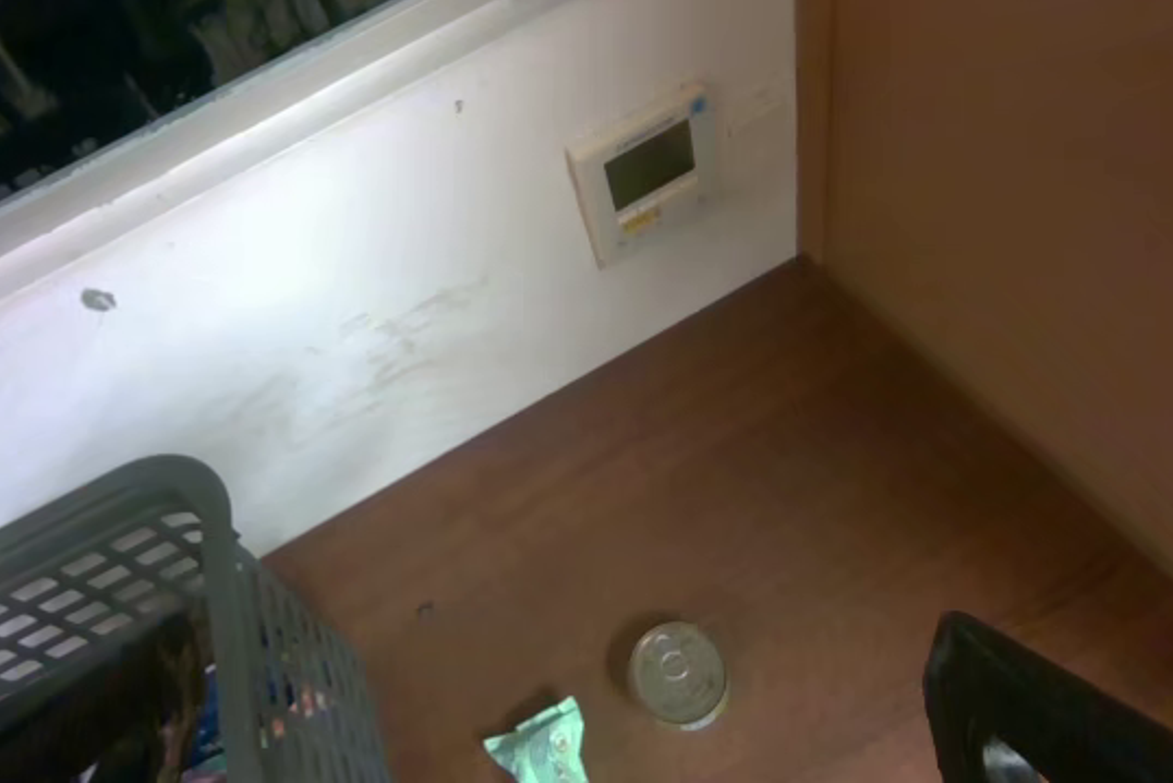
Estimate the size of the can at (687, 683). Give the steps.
Real size ≈ 7.7 cm
Edge pixels: (642, 637), (719, 715)
Apparent size = √((719 − 642)² + (715 − 637)²) = 110 px
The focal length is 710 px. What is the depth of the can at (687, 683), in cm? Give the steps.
Depth = focal length × real size / apparent size = 710 × 7.7 / 110 = 49.7 cm
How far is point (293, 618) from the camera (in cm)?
46.3
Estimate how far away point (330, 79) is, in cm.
42.8
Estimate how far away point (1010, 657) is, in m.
0.079
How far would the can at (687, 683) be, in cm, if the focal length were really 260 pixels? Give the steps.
Depth = focal length × real size / apparent size = 260 × 7.7 / 110 = 18.2 cm
